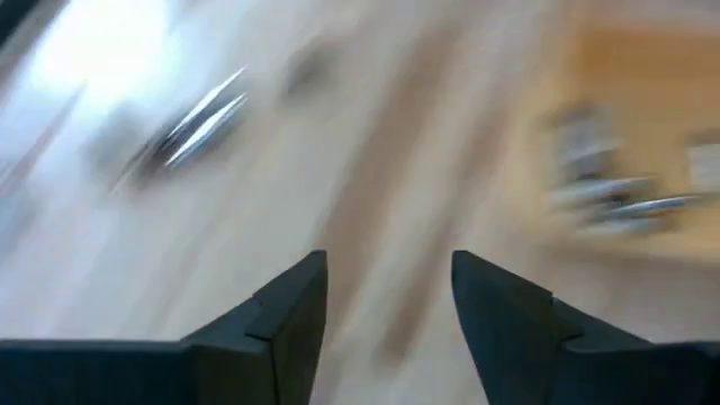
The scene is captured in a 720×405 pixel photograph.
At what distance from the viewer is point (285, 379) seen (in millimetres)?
63

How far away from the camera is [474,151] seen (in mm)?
248

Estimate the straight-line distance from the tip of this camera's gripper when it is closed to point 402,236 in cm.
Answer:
12.8

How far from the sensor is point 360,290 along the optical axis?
23.1 cm

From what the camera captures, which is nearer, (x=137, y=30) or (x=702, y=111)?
(x=702, y=111)

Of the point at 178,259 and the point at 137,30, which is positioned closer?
the point at 178,259

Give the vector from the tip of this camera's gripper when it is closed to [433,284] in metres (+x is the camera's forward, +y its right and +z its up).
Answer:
(0.118, 0.034, -0.030)

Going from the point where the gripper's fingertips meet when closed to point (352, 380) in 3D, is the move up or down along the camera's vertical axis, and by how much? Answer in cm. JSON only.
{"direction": "down", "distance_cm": 8.6}

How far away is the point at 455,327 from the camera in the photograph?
0.723ft

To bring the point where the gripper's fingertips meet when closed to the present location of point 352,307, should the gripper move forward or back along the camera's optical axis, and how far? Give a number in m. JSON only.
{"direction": "forward", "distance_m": 0.119}

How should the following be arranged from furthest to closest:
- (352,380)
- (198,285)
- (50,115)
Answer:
1. (50,115)
2. (198,285)
3. (352,380)

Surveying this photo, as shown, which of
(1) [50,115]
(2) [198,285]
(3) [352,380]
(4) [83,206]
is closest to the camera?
(3) [352,380]

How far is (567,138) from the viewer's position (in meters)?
0.244

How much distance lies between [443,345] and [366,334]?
0.155ft

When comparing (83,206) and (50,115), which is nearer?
(83,206)

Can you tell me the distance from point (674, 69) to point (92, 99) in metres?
0.430

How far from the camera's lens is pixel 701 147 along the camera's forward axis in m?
0.235

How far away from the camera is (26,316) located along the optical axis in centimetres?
24.4

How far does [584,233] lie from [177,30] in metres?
0.338

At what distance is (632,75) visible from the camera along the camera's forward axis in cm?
25.2

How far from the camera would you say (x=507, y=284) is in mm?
82

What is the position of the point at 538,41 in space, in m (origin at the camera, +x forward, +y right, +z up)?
(0.265, 0.129, 0.121)

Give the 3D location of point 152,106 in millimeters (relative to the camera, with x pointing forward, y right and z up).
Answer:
(277, -161, 76)

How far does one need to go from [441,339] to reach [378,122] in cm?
15.0

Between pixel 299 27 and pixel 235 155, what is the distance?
11.4 cm

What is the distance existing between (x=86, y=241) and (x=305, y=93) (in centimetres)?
18.7

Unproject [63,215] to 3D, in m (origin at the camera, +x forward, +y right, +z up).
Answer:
(0.260, -0.216, -0.007)
